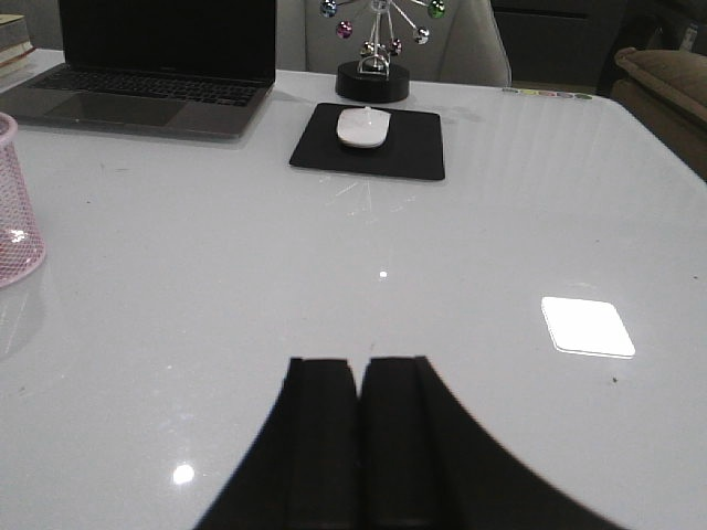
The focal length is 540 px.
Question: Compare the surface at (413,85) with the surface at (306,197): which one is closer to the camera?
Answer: surface at (306,197)

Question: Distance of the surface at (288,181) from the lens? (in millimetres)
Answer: 537

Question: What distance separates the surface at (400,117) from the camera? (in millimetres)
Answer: 704

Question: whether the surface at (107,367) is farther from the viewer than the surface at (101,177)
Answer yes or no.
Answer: no

